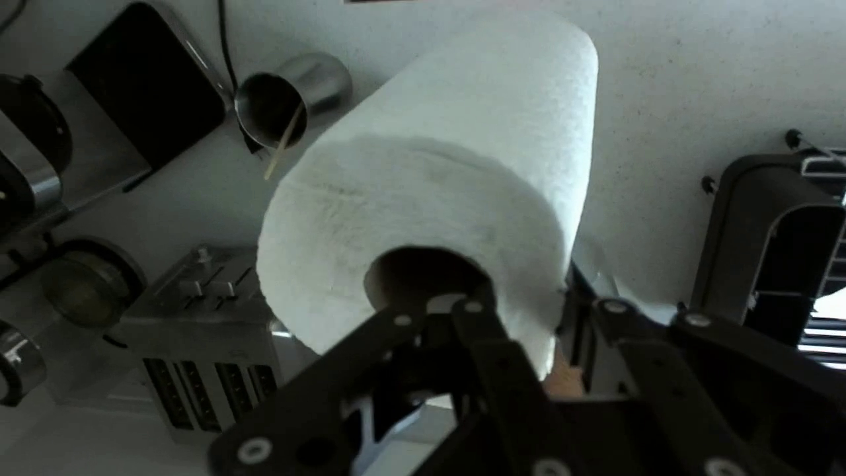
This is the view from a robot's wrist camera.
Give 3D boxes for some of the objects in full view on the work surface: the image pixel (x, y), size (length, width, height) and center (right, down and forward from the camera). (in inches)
1. stainless steel cup: [266, 104]; [3.3, 3.1, 5.9]; [-5.7, -6.7, 23.0] in

